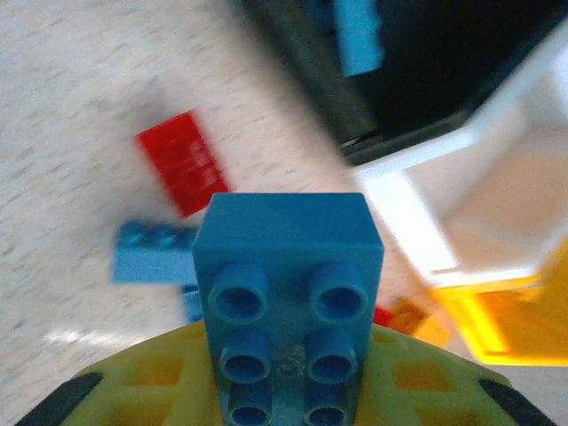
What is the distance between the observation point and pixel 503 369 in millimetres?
384

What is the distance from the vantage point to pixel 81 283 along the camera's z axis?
191 millimetres

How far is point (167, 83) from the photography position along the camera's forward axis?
183mm

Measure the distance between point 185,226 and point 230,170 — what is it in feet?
0.140

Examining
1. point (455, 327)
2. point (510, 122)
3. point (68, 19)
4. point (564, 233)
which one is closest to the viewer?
point (68, 19)

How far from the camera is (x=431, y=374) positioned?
0.067m

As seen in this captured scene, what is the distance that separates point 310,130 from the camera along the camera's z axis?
22.2 cm

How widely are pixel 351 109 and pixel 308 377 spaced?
14.4cm

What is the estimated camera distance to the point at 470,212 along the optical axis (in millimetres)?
270

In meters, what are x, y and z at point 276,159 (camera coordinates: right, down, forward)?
(-0.005, -0.033, 0.218)

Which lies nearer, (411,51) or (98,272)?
(98,272)

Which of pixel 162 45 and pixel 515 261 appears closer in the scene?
pixel 162 45

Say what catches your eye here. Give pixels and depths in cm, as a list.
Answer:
- white bin [479, 177]: 28.5 cm
- black bin [426, 72]: 21.2 cm
- blue lego [288, 284]: 6.4 cm
- blue brick [152, 253]: 17.1 cm
- red brick [182, 163]: 17.6 cm

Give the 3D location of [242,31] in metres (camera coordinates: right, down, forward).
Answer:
(-0.023, -0.101, 0.191)

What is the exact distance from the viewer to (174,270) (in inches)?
6.98

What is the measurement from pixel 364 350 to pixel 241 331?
0.025 m

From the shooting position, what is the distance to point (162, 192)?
196mm

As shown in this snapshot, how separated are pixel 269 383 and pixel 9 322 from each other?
0.180 m
